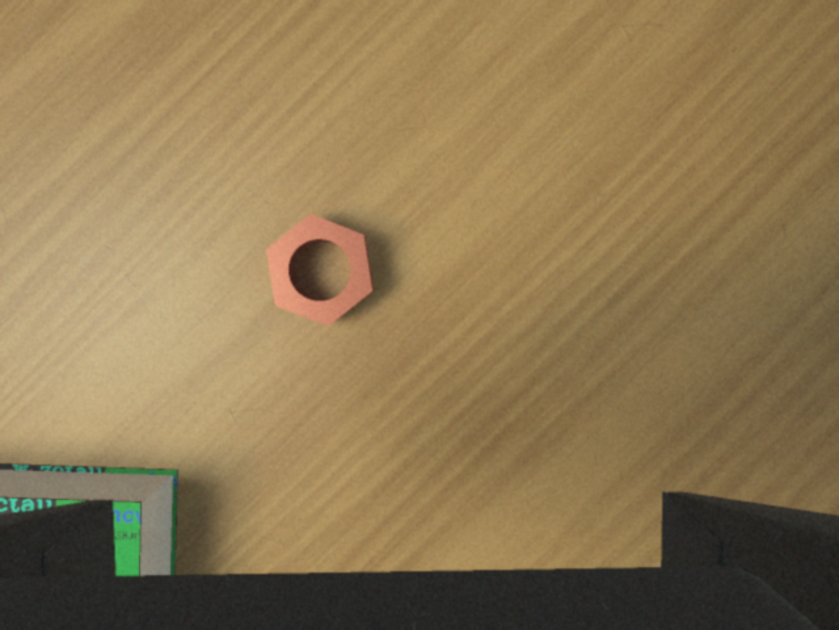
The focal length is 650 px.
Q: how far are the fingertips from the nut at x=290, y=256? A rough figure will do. Roughly 11 centimetres
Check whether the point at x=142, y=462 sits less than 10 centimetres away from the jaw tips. Nope
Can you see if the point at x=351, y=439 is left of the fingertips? Yep
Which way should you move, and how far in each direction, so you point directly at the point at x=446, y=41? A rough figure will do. 2 centimetres to the right, then 13 centimetres up
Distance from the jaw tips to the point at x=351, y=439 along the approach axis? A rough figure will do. Roughly 11 centimetres
